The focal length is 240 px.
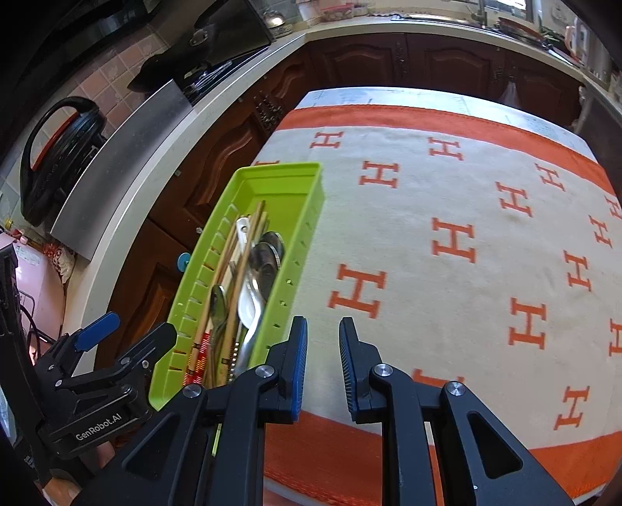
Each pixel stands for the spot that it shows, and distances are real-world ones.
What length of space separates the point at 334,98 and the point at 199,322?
464mm

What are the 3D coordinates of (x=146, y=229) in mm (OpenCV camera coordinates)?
(-281, -60, 303)

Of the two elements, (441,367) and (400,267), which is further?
(400,267)

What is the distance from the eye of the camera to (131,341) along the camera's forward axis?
0.958 ft

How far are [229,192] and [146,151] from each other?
221 mm

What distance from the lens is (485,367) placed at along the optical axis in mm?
156

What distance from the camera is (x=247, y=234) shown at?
241 millimetres

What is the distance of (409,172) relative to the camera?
0.855 feet

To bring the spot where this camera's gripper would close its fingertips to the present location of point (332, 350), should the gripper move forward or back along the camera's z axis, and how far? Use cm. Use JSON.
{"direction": "forward", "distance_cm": 7.1}

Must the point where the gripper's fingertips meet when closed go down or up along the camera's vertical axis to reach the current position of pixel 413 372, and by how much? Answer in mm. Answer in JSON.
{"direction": "down", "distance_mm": 51}

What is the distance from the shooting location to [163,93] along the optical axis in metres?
0.277

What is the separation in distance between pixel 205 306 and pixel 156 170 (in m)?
0.232

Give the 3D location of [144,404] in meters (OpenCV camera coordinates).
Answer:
(-0.089, 0.069, 0.080)

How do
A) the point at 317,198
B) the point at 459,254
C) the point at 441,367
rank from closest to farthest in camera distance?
the point at 441,367 → the point at 459,254 → the point at 317,198

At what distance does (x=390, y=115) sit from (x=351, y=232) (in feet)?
0.779

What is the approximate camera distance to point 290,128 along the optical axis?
0.368 meters

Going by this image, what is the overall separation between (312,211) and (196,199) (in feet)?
0.958

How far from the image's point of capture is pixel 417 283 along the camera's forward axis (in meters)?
0.205

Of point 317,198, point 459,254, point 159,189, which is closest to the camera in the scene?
point 459,254

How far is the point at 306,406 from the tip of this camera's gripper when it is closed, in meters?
0.101

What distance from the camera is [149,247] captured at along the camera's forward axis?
314mm

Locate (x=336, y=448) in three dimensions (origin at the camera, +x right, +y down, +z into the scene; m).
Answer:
(0.012, 0.154, 0.160)

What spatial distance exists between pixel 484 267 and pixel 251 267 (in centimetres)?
22.8

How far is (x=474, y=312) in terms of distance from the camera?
0.179 m

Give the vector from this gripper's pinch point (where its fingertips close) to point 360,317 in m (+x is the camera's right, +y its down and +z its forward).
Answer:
(0.033, 0.008, 0.077)

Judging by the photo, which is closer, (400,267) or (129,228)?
(400,267)

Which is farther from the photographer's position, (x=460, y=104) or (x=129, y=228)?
(x=460, y=104)
